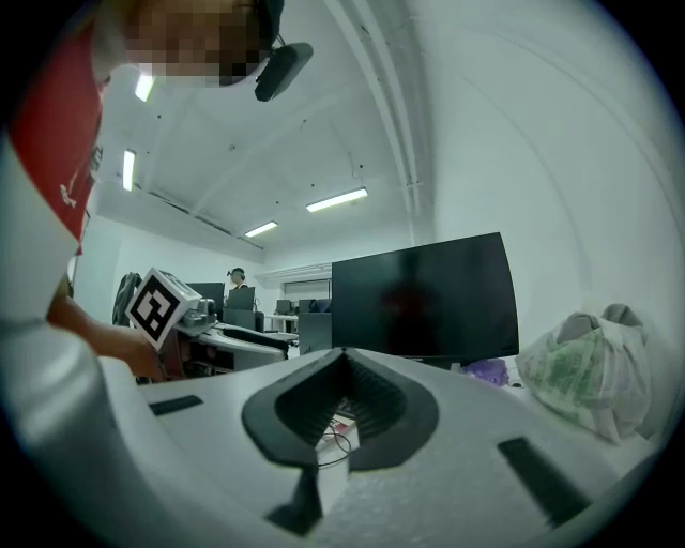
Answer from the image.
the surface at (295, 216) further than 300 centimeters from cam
yes
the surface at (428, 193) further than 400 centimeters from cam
no
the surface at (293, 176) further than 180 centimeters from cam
yes
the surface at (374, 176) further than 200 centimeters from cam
yes
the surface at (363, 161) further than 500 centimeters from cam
no
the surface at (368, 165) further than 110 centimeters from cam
yes
